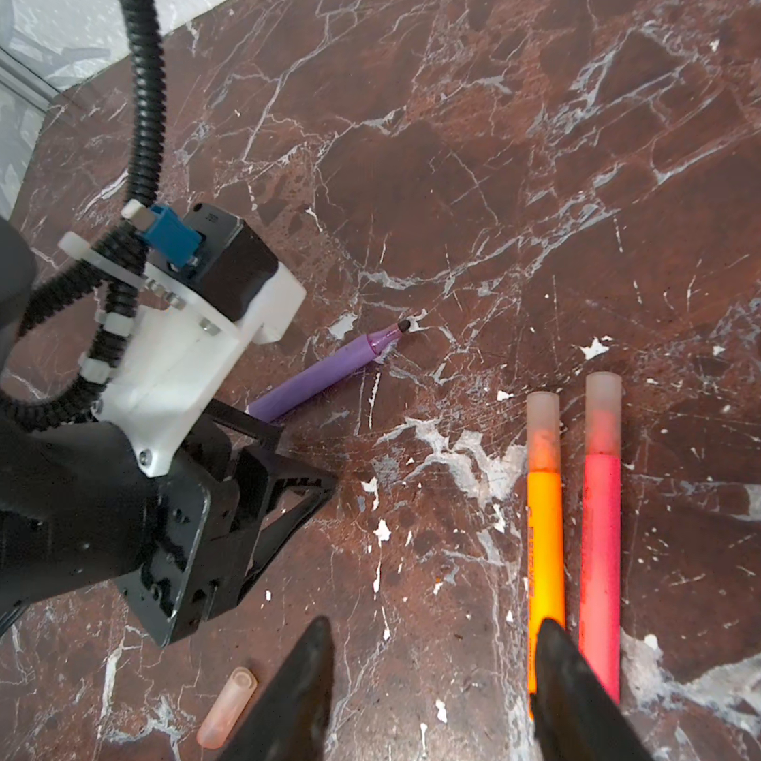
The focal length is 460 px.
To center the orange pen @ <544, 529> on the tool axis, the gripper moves 5.4 cm right and 6.0 cm down.
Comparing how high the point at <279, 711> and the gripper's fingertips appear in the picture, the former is lower.
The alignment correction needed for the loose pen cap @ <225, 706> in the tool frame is 10.8 cm left and 17.5 cm down.
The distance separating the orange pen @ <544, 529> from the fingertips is 12.1 cm.
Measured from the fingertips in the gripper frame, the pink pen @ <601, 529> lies 7.5 cm right, 5.3 cm down and 8.3 cm forward.
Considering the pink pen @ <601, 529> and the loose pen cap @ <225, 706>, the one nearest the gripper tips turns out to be the pink pen.
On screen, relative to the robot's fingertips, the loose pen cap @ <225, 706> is lower.
